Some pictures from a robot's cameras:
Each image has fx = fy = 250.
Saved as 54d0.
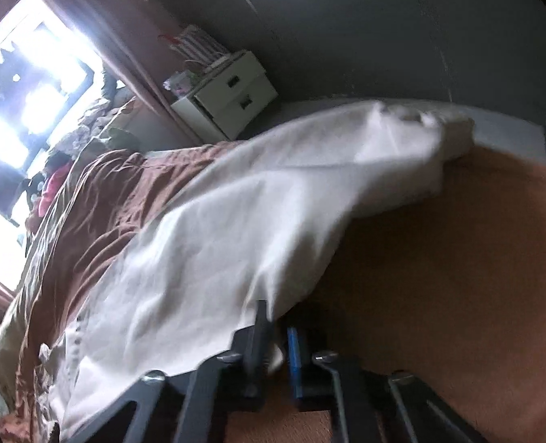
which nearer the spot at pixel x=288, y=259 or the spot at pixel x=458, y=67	The spot at pixel x=288, y=259
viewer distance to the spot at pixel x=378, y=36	72.0 cm
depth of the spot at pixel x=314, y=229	11.6 cm
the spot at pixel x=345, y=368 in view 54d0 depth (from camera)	6.8 cm
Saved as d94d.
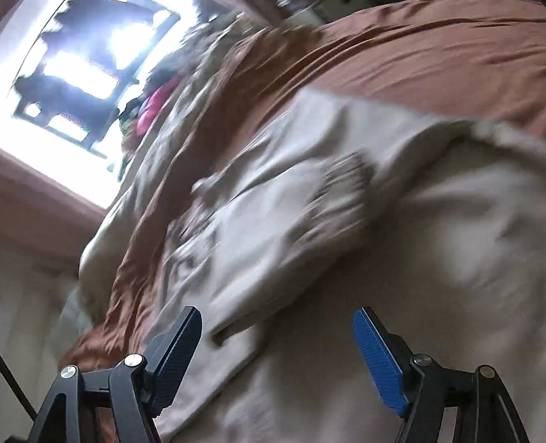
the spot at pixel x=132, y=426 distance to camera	4.0 cm
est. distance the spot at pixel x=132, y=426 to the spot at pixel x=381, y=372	8.2 cm
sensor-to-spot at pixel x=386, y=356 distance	7.2 cm
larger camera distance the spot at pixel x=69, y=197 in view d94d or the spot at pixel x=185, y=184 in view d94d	The spot at pixel x=69, y=197 in view d94d
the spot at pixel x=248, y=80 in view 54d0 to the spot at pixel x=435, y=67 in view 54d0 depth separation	56.1 cm
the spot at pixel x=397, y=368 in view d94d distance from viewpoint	6.5 cm
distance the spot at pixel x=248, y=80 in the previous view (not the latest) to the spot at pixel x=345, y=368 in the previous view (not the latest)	142.5 cm
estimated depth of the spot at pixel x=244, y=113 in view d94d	49.6 cm
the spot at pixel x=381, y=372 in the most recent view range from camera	7.3 cm
